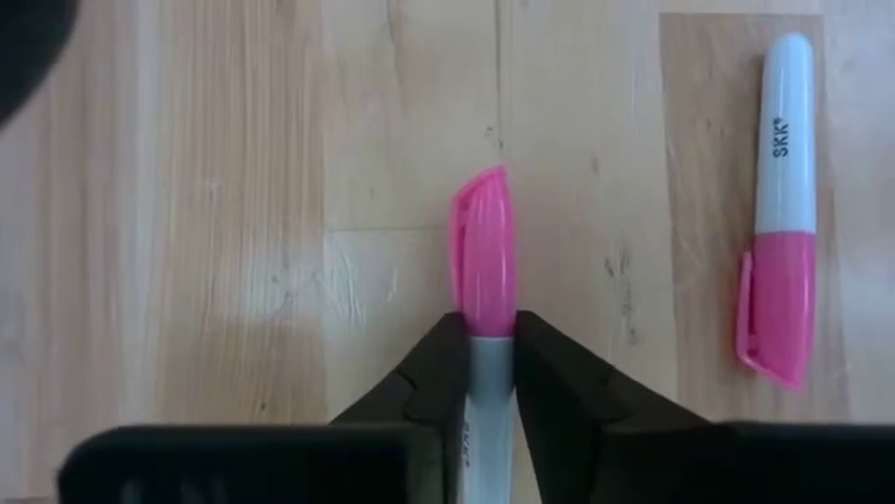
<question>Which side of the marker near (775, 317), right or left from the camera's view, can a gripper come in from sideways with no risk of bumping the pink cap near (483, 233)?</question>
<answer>right</answer>
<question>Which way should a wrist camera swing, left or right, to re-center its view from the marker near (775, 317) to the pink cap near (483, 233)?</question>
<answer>left</answer>
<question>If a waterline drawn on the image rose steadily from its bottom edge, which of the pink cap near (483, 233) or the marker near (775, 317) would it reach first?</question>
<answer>the marker</answer>
